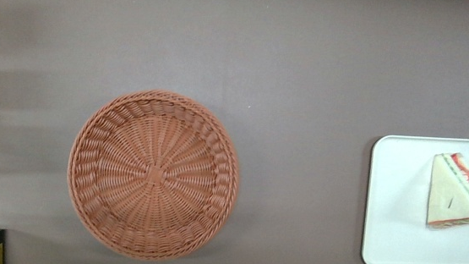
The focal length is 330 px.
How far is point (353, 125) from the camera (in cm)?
62.3
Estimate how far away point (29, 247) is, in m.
0.621
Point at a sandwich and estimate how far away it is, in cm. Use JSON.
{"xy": [448, 190], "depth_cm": 63.9}
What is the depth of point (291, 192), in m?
0.632
